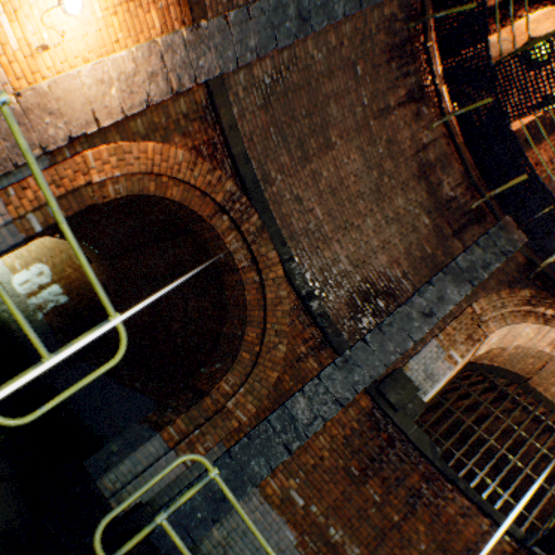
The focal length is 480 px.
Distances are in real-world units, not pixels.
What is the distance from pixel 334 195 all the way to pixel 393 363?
10.5 ft

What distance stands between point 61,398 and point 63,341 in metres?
18.9

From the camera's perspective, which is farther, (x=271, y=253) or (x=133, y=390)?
(x=133, y=390)

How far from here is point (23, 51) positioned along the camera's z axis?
214 inches

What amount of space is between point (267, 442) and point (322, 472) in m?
1.07

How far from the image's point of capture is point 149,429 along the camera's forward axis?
6.98 m

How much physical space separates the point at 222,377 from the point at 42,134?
4171 millimetres

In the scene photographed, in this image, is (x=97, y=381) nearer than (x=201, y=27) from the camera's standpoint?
No

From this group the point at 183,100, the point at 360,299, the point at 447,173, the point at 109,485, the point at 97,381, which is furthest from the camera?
the point at 97,381

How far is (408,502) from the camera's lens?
7380 mm

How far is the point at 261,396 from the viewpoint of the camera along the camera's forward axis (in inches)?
289

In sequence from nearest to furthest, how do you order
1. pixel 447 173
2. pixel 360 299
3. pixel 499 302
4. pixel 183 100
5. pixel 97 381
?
pixel 183 100, pixel 360 299, pixel 499 302, pixel 447 173, pixel 97 381

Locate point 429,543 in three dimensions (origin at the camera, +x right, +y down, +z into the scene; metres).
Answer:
(2.29, 4.07, 7.03)

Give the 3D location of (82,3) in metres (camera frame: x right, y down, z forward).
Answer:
(-2.27, -3.12, 5.71)

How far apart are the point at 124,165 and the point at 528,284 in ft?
27.3

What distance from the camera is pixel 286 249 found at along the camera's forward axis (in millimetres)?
8119

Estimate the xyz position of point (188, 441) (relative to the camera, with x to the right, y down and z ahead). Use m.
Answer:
(-1.33, 2.43, 6.72)

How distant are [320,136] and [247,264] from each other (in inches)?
105

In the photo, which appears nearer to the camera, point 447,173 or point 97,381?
point 447,173

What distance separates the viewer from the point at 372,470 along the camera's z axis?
755cm

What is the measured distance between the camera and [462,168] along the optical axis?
10.7 m

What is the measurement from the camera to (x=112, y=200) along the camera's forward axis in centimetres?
662

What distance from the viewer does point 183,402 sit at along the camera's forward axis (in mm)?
7328
